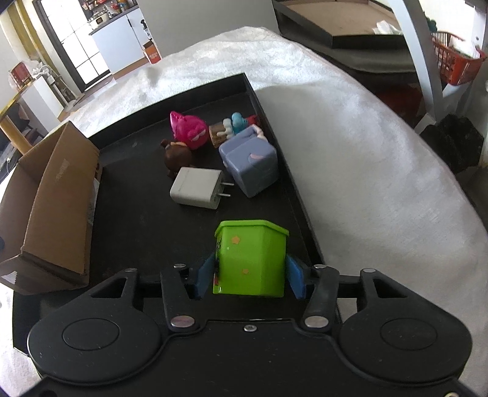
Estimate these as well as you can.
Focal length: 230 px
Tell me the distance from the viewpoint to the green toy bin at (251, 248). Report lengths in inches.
4.5
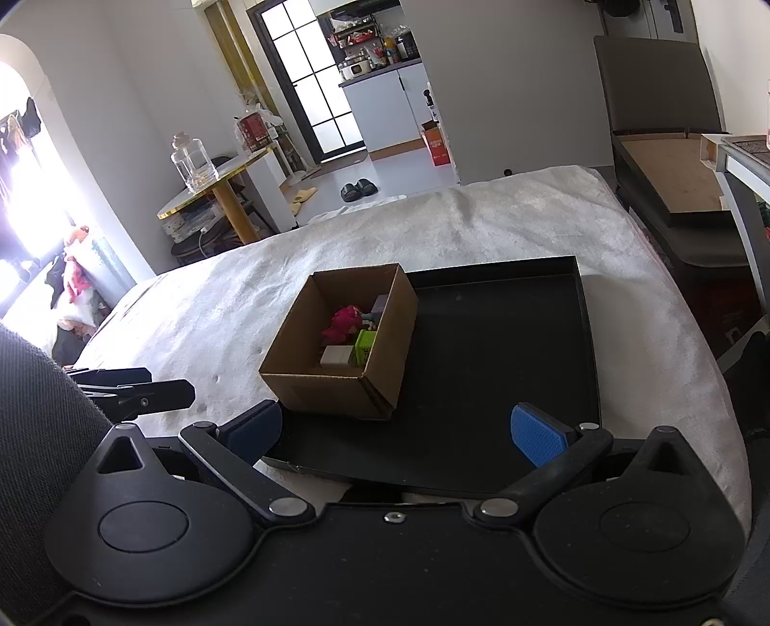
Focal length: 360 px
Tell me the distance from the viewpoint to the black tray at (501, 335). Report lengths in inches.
17.5
